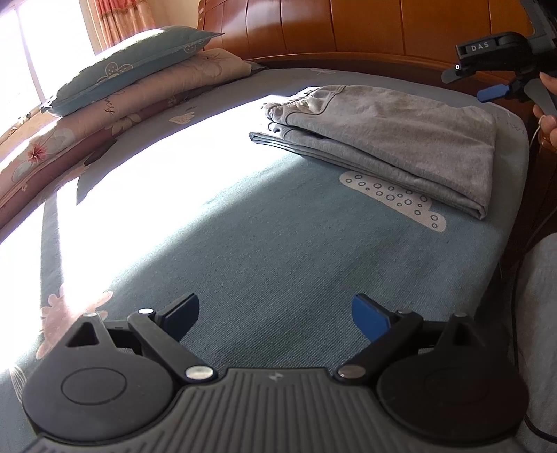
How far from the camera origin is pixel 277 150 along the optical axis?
1.195 feet

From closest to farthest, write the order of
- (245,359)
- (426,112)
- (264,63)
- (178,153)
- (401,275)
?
(245,359) → (401,275) → (426,112) → (178,153) → (264,63)

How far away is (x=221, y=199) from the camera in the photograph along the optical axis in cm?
29.9

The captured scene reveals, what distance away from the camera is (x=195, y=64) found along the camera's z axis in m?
0.804

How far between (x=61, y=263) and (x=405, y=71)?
87.3cm

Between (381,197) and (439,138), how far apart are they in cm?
13.0

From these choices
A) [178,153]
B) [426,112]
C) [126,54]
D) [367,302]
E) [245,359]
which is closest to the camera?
[367,302]

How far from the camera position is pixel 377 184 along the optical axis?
0.278 metres

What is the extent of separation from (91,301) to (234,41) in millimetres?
1301

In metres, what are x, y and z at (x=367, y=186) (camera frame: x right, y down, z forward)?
(0.106, -0.056, 0.281)

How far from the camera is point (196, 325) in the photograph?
0.625 feet

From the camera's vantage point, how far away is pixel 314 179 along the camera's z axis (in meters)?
0.305

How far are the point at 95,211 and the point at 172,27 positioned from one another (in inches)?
33.21

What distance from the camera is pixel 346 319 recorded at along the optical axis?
0.179 meters

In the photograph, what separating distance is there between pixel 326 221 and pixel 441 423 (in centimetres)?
22.4

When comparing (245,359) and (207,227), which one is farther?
(207,227)

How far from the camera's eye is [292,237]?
0.799 ft

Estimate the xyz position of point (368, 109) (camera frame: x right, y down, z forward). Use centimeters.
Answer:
(13.3, -18.1, 32.5)

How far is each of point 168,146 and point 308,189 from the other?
0.343 m

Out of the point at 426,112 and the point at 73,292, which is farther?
the point at 426,112

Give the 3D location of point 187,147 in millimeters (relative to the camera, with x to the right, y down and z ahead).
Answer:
(-165, -163, 446)

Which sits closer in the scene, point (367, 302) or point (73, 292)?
point (367, 302)

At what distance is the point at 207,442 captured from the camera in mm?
37
